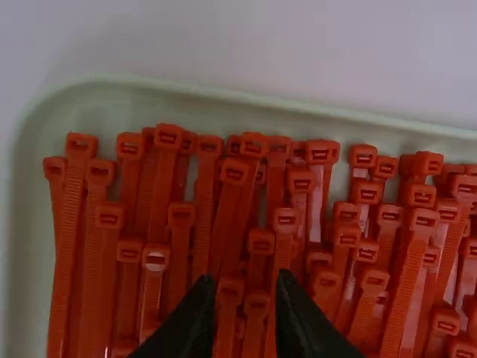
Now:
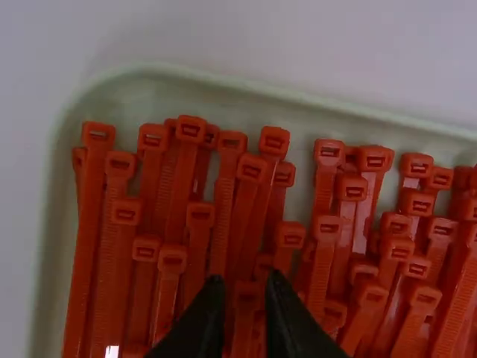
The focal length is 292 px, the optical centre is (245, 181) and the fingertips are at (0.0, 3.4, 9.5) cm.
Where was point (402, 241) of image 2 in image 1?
[349, 228]
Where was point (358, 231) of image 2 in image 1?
[313, 221]
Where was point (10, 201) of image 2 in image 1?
out of view
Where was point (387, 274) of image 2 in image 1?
[339, 260]
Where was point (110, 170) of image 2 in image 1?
[91, 177]
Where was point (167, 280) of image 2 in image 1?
[151, 278]
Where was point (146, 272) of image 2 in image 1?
[131, 273]
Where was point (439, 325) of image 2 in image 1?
[391, 305]
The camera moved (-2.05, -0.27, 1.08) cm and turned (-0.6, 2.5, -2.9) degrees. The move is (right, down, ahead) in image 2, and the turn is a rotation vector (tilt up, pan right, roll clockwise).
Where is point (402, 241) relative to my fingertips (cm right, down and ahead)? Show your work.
Same point in image 1: (349, 228)
Lens distortion: small
Corrected for the turn = (349, 228) rotated by (0.6, -2.5, 2.9) degrees = (332, 229)
Shift in x = 332 - 402 = -70 px
Pixels from centre = 332 - 245 = 87 px
Depth = (focal length * move right - pixels from centre * move ahead) / shift = (292 * (-2.05) - 87 * 1.08) / (-70) = (-598.6 - 93.96) / (-70) = -692.56 / (-70) = 9.9 cm
Right of the camera = (x - centre x) * depth / focal length = (402 - 245) * 9.9 / 292 = 5.3 cm
Down from the camera = (y - centre y) * depth / focal length = (241 - 181) * 9.9 / 292 = 2.0 cm
Offset = (right, down, depth) - fingertips = (5.3, 2.0, 9.9) - (0.0, 3.4, 9.5) = (5.3, -1.4, 0.4) cm
Would closing now pinch that exact spot? no
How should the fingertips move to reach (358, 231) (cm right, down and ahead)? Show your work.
Same point in image 1: (313, 221)
Lens distortion: small
Corrected for the turn = (313, 221) rotated by (0.6, -2.5, 2.9) degrees = (298, 221)
Shift in x = 298 - 358 = -60 px
Pixels from centre = 298 - 245 = 53 px
Depth = (focal length * move right - pixels from centre * move ahead) / shift = (292 * (-2.05) - 53 * 1.08) / (-60) = (-598.6 - 57.24) / (-60) = -655.84 / (-60) = 10.9 cm
Right of the camera = (x - centre x) * depth / focal length = (358 - 245) * 10.9 / 292 = 4.2 cm
Down from the camera = (y - centre y) * depth / focal length = (231 - 181) * 10.9 / 292 = 1.9 cm
Offset = (right, down, depth) - fingertips = (4.2, 1.9, 10.9) - (0.0, 3.4, 9.5) = (4.2, -1.5, 1.4) cm
Would closing now pinch that exact spot? no
